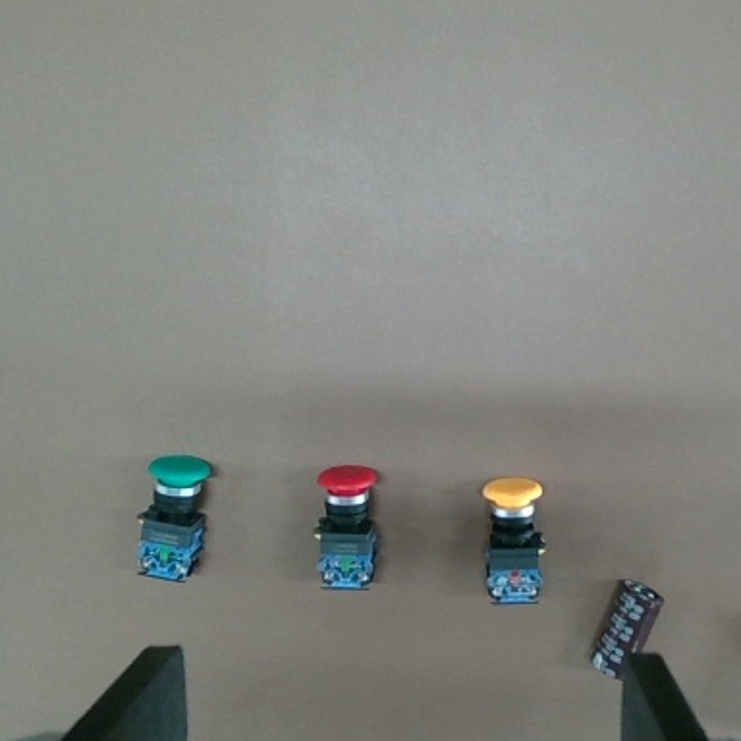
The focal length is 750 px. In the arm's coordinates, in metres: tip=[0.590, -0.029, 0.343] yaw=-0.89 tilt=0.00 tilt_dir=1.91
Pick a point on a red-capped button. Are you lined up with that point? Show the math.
Red-capped button: pixel (342, 481)
Spot straight below the gripper: (440, 428)
Error right in the picture ≈ -0.064 m
Error up in the picture ≈ -0.032 m
Picture right, in the arm's axes = (cos(yaw), sin(yaw)) = (cos(-0.89), sin(-0.89)) = (0.629, -0.777)
Picture up, in the arm's axes = (-sin(yaw), cos(yaw)) = (0.777, 0.629)
Move = error right × picture right + error up × picture up = -0.064 × (0.629, -0.777) + (-0.032) × (0.777, 0.629) = (-0.065, 0.030) m
Goal = tip + move = (0.590, -0.029) + (-0.065, 0.030) = (0.525, 0.001) m
Length of the move = √((-0.065)² + 0.030²) = 0.072 m
Lined up (within 0.02 m)? 0.072 ≥ 0.02, so no
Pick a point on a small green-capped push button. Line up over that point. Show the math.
Small green-capped push button: pixel (178, 471)
Spot straight below the gripper: (440, 428)
Error right in the picture ≈ -0.171 m
Error up in the picture ≈ -0.024 m
Picture right, in the arm's axes = (cos(yaw), sin(yaw)) = (cos(-0.89), sin(-0.89)) = (0.629, -0.777)
Picture up, in the arm's axes = (-sin(yaw), cos(yaw)) = (0.777, 0.629)
Move = error right × picture right + error up × picture up = -0.171 × (0.629, -0.777) + (-0.024) × (0.777, 0.629) = (-0.126, 0.118) m
Goal = tip + move = (0.590, -0.029) + (-0.126, 0.118) = (0.464, 0.089) m
Length of the move = √((-0.126)² + 0.118²) = 0.173 m
Lined up before moving (within 0.02 m)? 0.173 ≥ 0.02, so no
